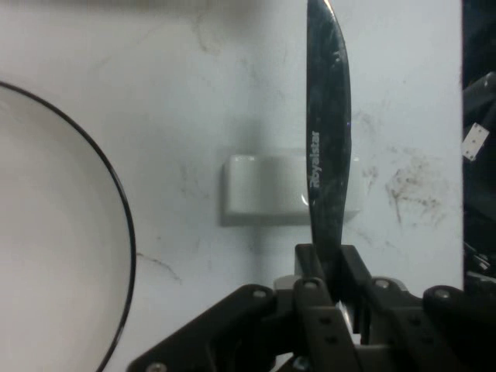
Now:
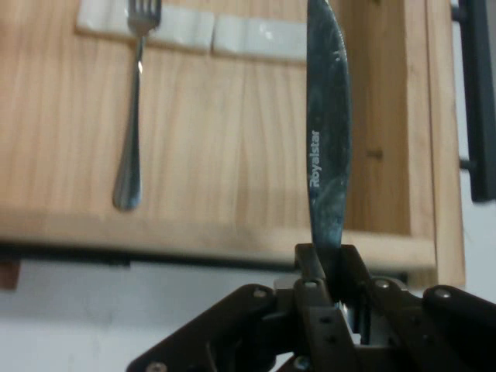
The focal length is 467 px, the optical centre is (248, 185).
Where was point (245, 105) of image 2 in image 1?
out of view
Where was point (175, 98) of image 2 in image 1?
out of view
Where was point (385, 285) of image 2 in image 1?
on the gripper
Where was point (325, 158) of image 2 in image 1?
moved
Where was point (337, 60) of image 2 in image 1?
moved
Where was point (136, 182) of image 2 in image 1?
out of view
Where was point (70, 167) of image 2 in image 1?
out of view
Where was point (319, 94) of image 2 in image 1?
moved
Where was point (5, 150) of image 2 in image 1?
out of view
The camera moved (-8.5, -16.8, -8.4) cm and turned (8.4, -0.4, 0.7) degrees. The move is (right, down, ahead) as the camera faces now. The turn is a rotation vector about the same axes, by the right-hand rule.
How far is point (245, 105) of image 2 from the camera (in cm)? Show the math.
Same point in image 1: out of view, so can't triangulate
Estimated depth ≈ 40.2 cm
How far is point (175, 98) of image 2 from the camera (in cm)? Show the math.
Same point in image 1: out of view, so can't triangulate
Estimated depth ≈ 39.9 cm
